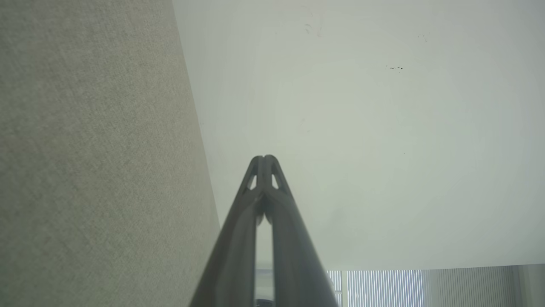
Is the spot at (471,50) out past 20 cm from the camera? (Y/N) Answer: Y.
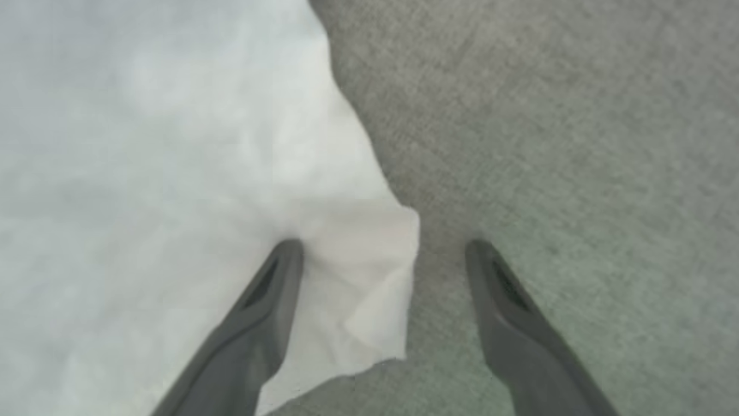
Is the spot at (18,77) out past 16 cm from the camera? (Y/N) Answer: N.
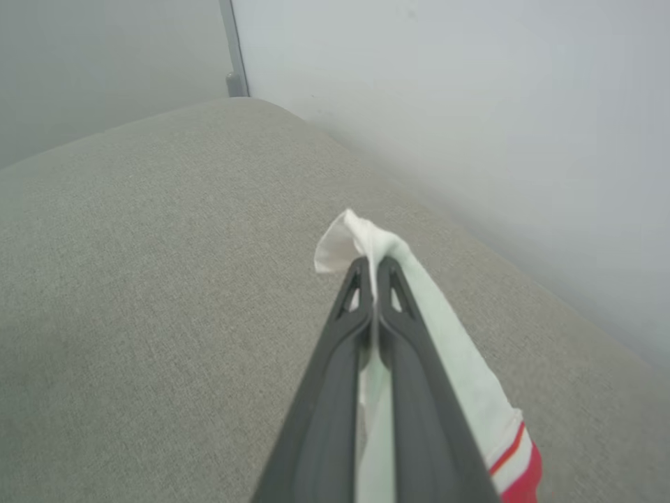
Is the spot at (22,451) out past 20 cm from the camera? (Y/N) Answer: Y.
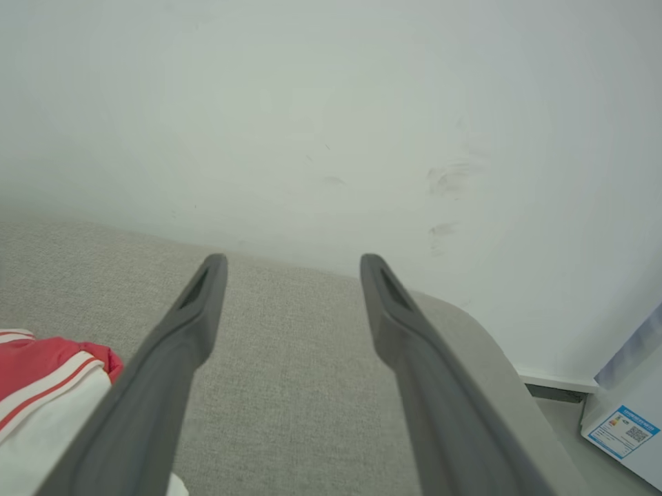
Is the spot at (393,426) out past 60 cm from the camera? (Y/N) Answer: N.
